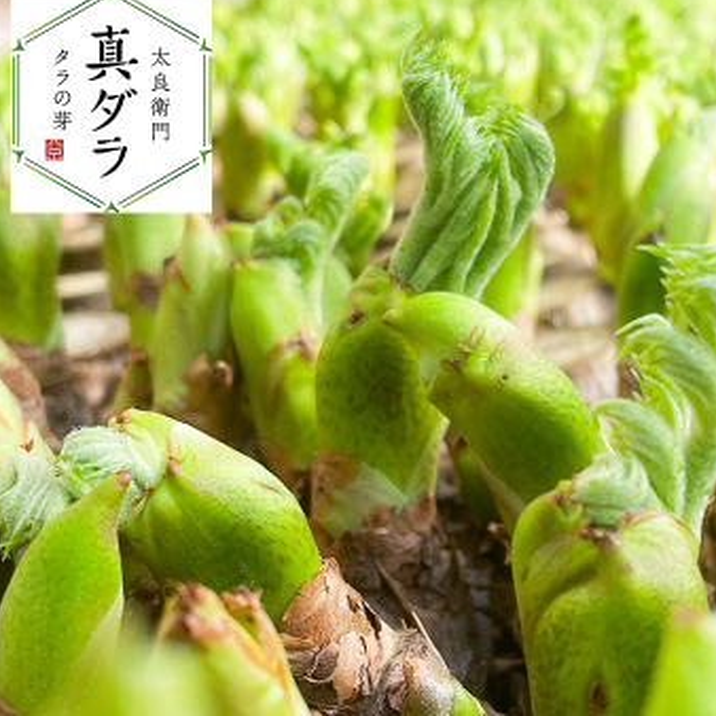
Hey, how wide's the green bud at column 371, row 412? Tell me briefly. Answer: Best guess: 0.018 m.
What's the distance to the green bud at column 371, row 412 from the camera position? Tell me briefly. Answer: Somewhere near 0.221 m.
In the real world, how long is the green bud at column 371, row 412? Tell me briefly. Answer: I'd say 0.039 m.
